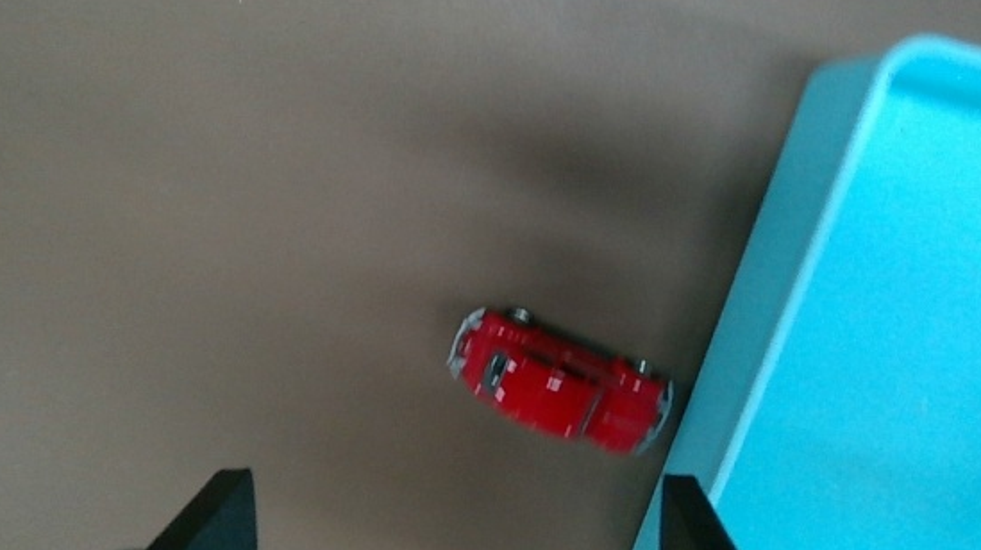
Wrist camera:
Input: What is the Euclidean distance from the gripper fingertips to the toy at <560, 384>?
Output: Approximately 16.8 cm.
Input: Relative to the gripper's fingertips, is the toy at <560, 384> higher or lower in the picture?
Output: The toy at <560, 384> is higher in the picture.
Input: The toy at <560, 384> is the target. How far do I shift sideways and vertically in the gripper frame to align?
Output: Go 3.6 cm right and 2.8 cm down.
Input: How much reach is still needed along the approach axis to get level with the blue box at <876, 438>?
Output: Around 18.9 cm forward.
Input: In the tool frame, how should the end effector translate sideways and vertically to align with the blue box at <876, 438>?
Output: Go 20.5 cm right and 6.7 cm down.
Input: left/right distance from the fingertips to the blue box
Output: 20.5 cm right, roughly.
